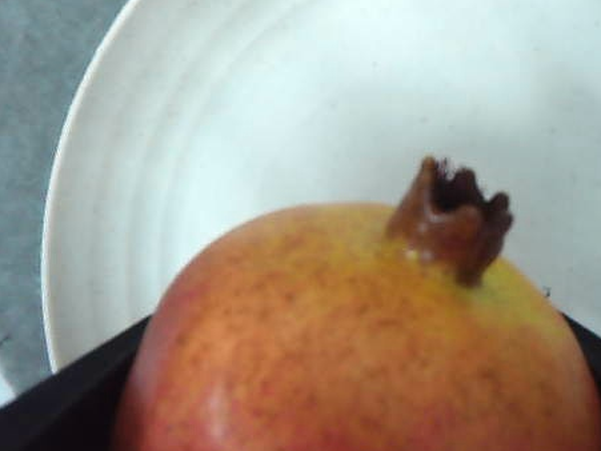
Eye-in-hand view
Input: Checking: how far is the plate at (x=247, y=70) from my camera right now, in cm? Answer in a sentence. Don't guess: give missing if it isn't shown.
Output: The plate at (x=247, y=70) sits 15.4 cm from the camera.
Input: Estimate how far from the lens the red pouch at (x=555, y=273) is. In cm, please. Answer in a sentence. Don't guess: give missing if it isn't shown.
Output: missing
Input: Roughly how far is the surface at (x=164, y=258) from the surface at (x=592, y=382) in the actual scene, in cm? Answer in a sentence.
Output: The real-world distance between the surface at (x=164, y=258) and the surface at (x=592, y=382) is approximately 11.2 cm.
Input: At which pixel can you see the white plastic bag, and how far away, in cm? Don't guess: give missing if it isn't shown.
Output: missing
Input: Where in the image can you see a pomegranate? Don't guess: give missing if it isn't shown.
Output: (x=359, y=364)
